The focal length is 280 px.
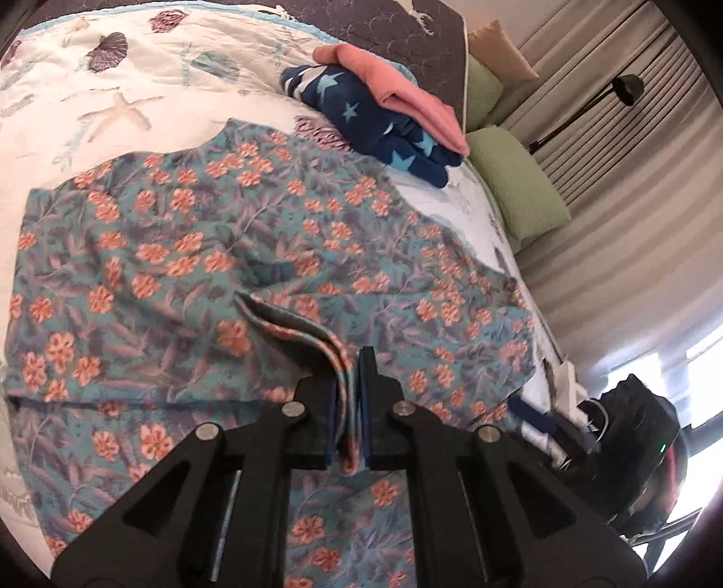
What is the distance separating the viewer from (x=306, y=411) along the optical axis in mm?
76

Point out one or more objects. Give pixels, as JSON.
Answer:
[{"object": "white shell-print quilt", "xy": [113, 91]}, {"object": "floor lamp", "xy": [628, 86]}]

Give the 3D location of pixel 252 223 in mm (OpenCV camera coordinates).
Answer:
(-71, -46, 192)

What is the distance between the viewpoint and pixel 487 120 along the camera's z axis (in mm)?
1134

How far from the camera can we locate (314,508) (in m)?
0.119

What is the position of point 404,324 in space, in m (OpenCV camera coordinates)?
(0.043, 0.031, 0.215)

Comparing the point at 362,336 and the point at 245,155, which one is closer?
the point at 362,336

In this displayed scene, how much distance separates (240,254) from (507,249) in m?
0.715

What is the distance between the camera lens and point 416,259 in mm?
271

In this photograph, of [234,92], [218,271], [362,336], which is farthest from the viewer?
[234,92]

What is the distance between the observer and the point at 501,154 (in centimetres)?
93.4

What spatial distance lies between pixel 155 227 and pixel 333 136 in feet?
0.807

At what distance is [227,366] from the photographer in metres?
0.133

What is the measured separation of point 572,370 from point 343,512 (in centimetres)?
67.7

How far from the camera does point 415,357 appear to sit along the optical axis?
20.1 centimetres

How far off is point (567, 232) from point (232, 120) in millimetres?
1266

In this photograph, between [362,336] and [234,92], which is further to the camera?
[234,92]

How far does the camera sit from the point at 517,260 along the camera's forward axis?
113.1 centimetres
